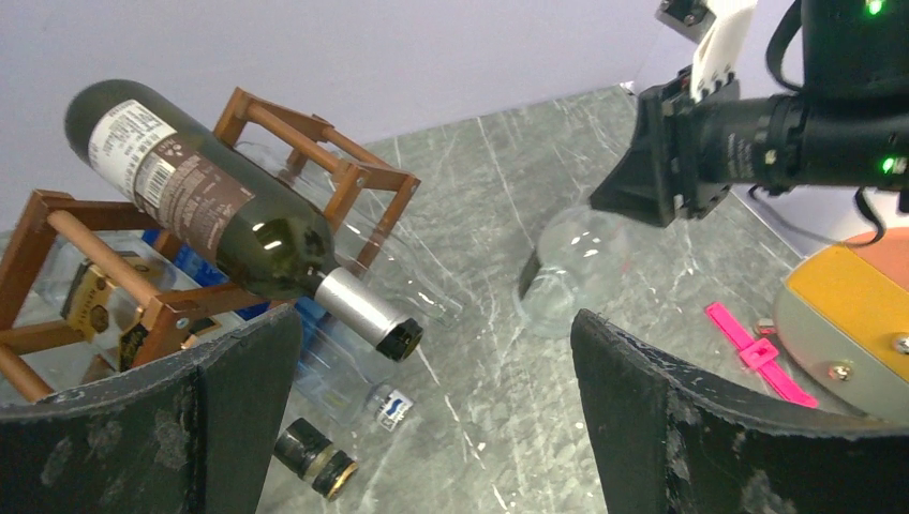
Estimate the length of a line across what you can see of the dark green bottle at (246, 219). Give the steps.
Physical span ≈ 6.6 cm
Endpoints: (214, 264), (275, 180)
Span in pixels = sqrt((275 - 214)^2 + (264 - 180)^2) = 104 px
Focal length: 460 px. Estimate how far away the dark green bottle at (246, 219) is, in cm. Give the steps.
Distance from the camera = focal length * physical span / span in pixels = 460 * 6.6 / 104 = 29.2 cm
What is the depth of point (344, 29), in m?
0.545
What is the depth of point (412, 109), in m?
0.693
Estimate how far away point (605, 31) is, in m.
0.768
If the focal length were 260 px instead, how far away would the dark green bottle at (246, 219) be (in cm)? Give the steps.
Distance from the camera = focal length * physical span / span in pixels = 260 * 6.6 / 104 = 16.5 cm
